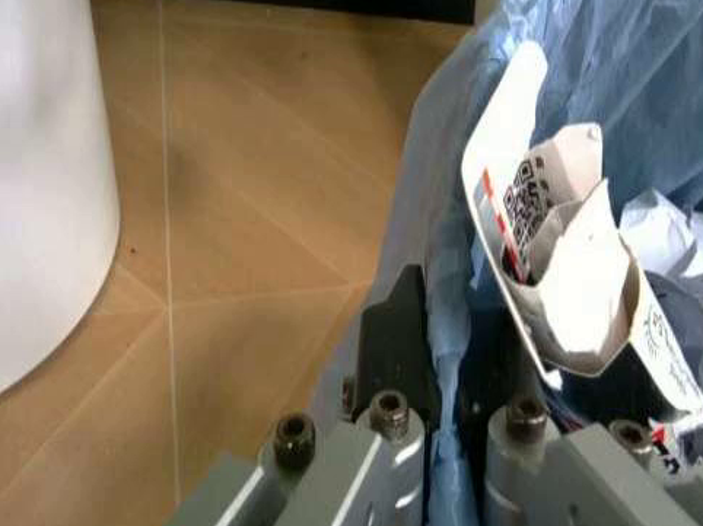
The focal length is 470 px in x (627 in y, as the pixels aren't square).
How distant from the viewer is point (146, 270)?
1.708ft

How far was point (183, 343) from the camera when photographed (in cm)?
48.8

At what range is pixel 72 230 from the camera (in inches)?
16.57

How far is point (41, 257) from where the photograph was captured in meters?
0.40

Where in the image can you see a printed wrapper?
(556, 254)

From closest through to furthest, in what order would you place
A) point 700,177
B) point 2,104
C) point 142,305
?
point 700,177, point 2,104, point 142,305

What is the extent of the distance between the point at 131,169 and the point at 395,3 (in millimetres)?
510

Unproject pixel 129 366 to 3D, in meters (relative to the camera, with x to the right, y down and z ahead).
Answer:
(-0.212, 0.076, 0.467)

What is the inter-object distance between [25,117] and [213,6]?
0.49m

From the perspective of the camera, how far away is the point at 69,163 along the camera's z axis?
39.3cm

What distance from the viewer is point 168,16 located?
736mm

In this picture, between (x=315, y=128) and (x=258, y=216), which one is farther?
(x=315, y=128)

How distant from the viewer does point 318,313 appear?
536mm

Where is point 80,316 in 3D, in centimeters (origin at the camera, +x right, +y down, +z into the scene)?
(-26.0, 4.0, 47.3)

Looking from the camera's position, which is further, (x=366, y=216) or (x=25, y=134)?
(x=366, y=216)

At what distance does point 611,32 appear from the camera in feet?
0.54

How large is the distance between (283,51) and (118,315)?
409 mm

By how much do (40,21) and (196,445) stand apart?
277 mm
